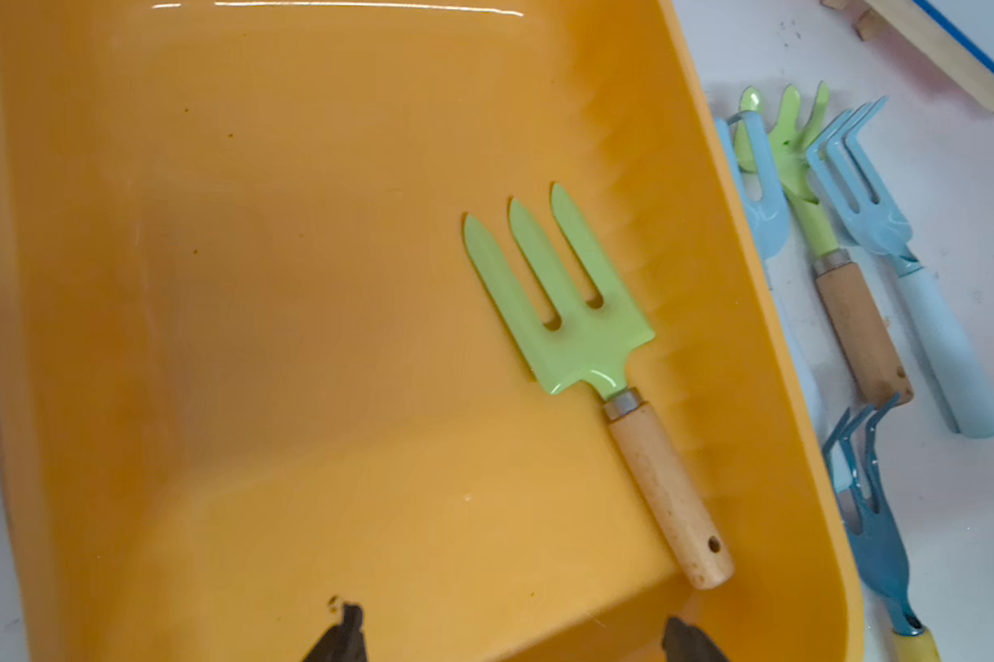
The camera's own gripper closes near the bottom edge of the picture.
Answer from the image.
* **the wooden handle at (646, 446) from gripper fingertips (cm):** 16.3
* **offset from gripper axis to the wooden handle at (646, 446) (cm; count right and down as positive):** 6.2, 6.0
